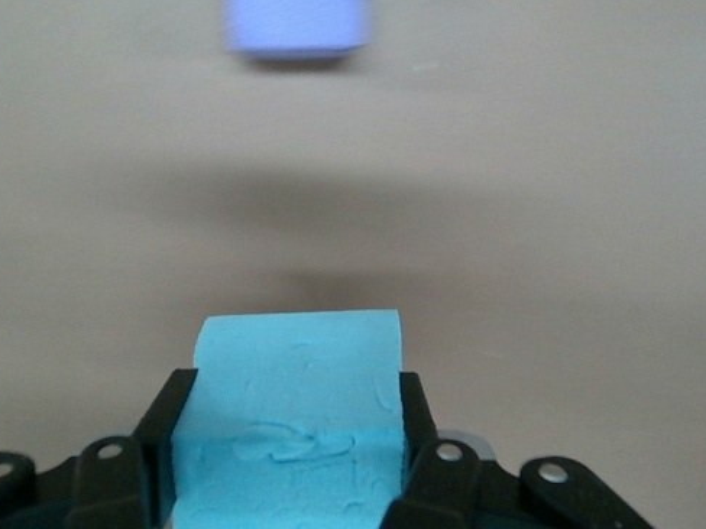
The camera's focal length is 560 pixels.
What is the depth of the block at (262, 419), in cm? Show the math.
Actual size ≈ 5.2 cm
Endpoints: (180, 419), (401, 419)
Apparent size = 401 − 180 = 221 px
Depth = focal length × actual size / apparent size = 560 × 5.2 / 221 = 13.2 cm
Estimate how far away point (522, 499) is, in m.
0.11
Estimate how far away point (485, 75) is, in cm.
30.9
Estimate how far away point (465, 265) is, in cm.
32.8
